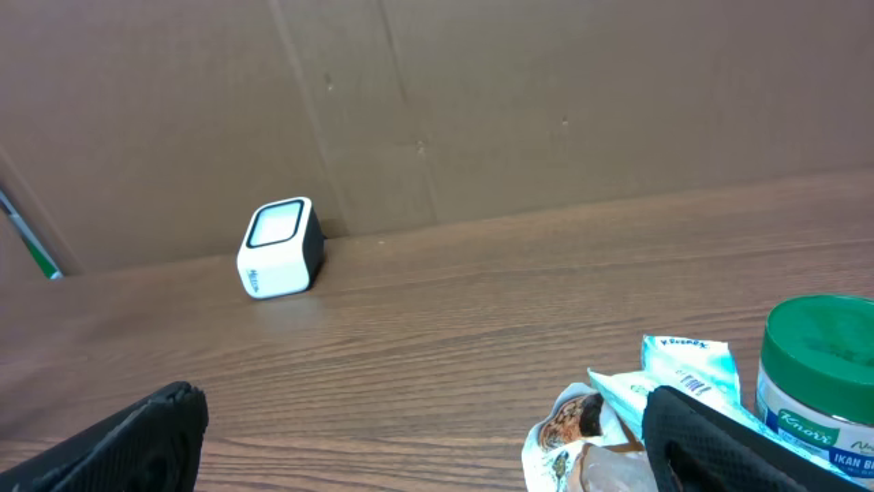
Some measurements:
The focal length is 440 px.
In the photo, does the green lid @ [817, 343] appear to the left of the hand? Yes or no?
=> no
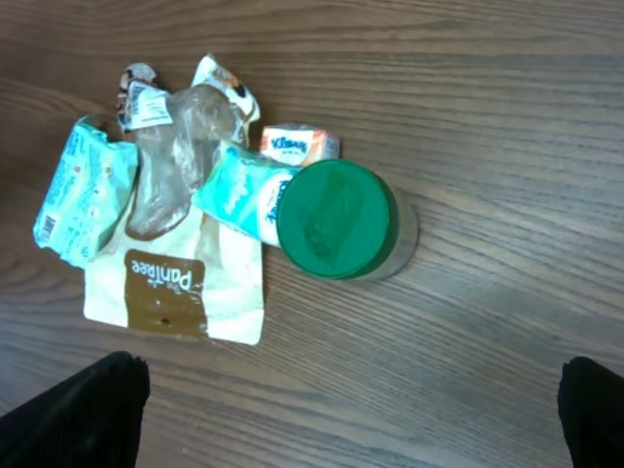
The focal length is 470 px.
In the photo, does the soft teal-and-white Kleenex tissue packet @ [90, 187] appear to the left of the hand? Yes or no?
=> yes
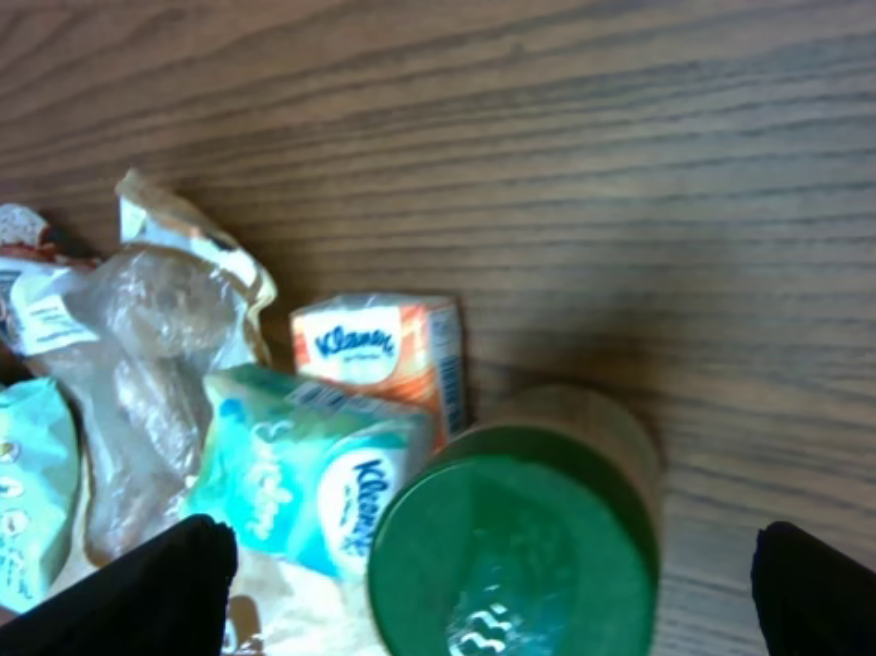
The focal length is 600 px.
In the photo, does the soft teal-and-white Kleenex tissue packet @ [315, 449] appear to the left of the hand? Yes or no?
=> yes
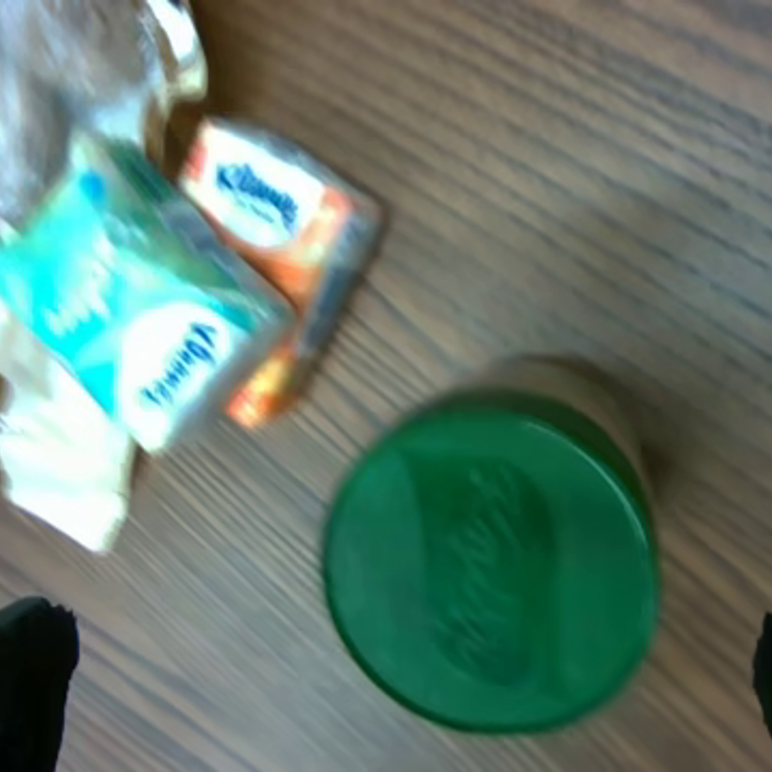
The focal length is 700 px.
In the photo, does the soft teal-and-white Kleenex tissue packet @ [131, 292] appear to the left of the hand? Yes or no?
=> yes
